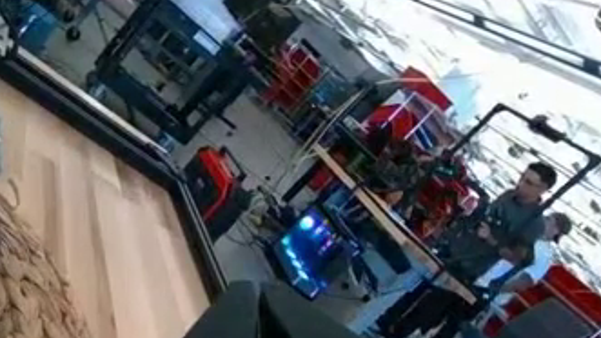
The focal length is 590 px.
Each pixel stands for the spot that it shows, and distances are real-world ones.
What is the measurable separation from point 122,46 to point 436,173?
60.30 inches

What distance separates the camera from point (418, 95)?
9.454ft

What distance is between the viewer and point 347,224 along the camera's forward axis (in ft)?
8.444

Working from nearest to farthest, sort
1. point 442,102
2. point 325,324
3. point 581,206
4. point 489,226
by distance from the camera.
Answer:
point 325,324, point 489,226, point 442,102, point 581,206

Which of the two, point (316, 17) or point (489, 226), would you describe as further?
point (316, 17)

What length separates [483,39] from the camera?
3.437 m

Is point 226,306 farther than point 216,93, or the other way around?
point 216,93

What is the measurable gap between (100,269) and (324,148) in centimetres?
235.1

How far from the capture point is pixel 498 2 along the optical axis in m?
3.422

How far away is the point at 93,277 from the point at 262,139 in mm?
3013

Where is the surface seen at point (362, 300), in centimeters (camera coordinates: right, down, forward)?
(25.1, 55.7, 253.3)

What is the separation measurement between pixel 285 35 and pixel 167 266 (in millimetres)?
3249

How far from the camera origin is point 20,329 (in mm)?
318

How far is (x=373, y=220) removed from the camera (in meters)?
2.538

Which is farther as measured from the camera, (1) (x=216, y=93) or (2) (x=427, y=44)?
(2) (x=427, y=44)

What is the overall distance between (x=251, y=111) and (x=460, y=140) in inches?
50.39

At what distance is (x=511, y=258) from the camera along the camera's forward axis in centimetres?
249.6

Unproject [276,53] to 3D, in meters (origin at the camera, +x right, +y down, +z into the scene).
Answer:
(-0.158, -0.691, 3.653)

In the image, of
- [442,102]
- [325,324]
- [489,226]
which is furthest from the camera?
[442,102]

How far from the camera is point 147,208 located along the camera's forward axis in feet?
2.155

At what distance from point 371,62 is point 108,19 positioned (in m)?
1.548

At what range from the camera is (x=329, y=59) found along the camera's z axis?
3654 millimetres

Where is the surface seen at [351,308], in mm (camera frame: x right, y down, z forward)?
(207, 593, 2545)
